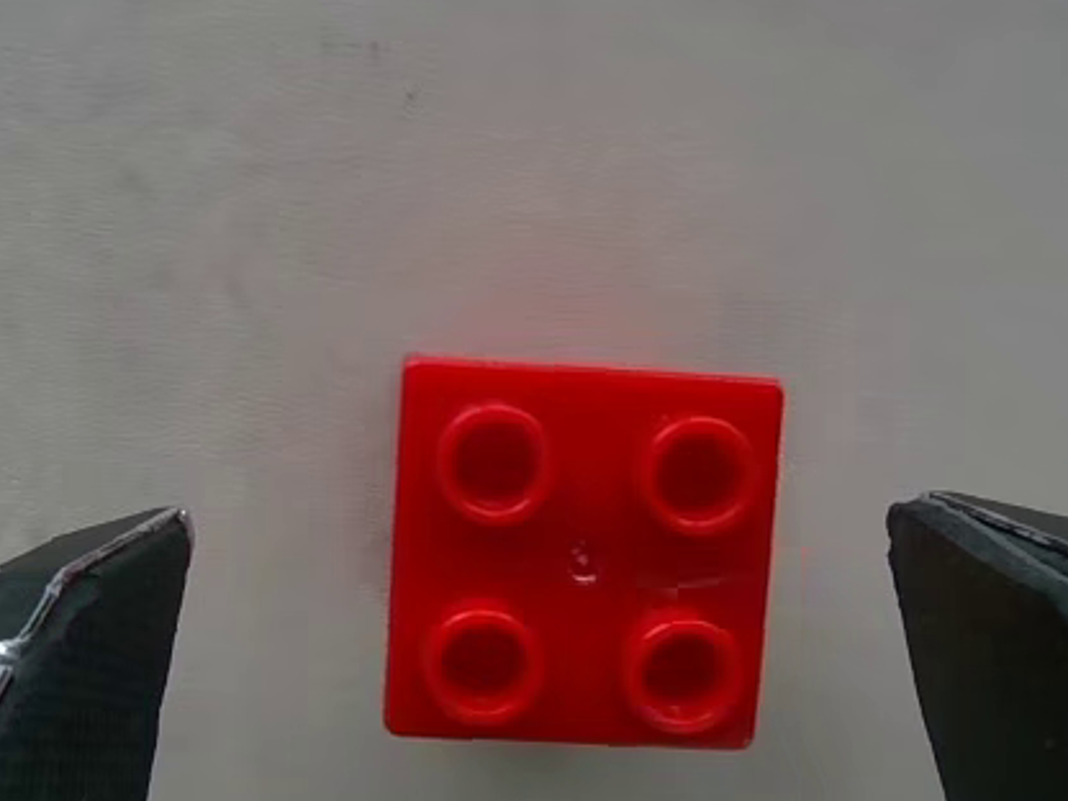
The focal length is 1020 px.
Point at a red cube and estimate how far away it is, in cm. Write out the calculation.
Location: (584, 514)
Endpoints: (392, 545), (769, 566)
Size in the image = sqrt((769 - 392)^2 + (566 - 545)^2) = 378 px
True size ≈ 3.7 cm
Distance = focal length * true size / size in the image = 1020 * 3.7 / 378 = 10.0 cm
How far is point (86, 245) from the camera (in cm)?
12.3
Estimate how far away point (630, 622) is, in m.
0.099
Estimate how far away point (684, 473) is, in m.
0.099
